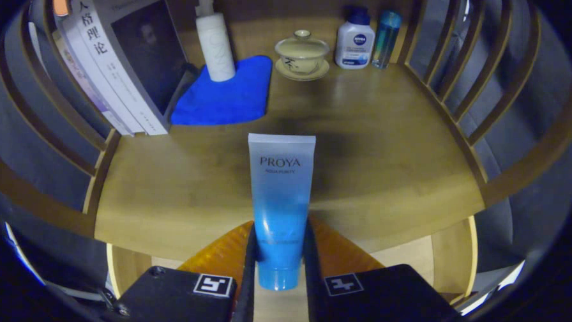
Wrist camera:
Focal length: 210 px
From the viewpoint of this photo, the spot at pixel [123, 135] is 251 millimeters away.
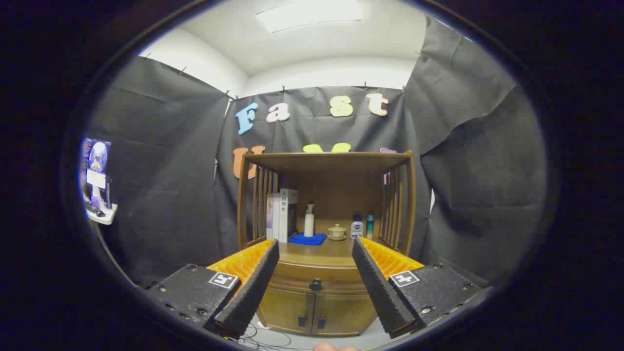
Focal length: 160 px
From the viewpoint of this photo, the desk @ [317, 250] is 542 millimeters away.
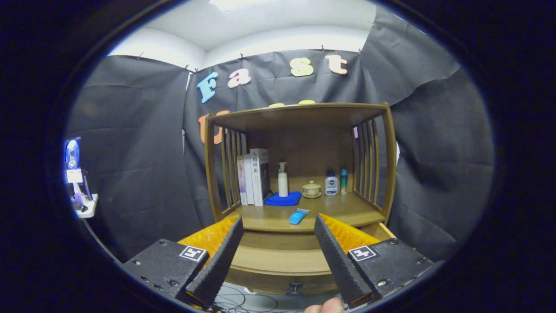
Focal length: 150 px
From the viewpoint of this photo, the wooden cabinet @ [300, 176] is 706 millimeters away.
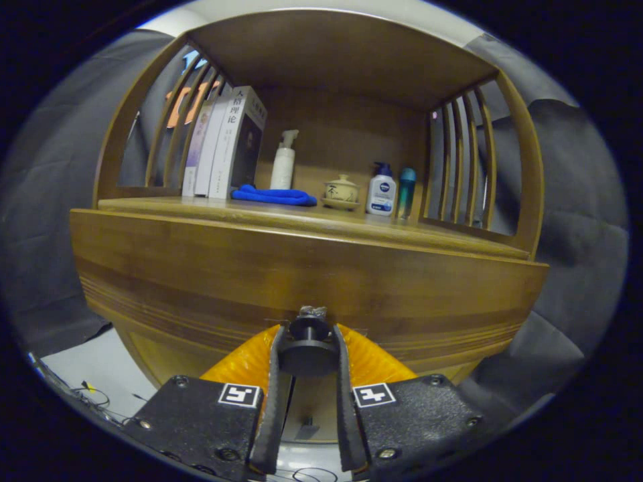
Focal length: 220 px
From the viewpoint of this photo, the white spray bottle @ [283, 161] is 436 millimeters away.
